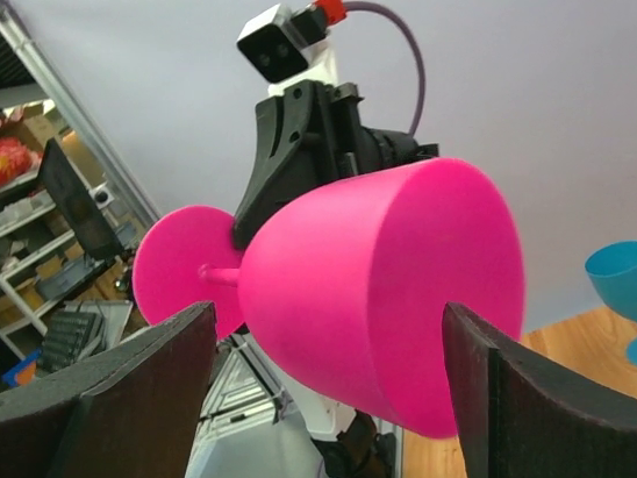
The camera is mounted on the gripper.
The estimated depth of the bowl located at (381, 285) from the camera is 13.2 centimeters.
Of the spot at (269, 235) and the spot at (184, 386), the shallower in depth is the spot at (184, 386).
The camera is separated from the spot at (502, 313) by 16.2 centimeters.
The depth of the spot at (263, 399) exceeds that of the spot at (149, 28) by 30.7 centimeters.
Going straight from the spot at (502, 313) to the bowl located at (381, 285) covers 5.5 centimeters.
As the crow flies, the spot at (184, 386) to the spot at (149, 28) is 86.2 centimeters.
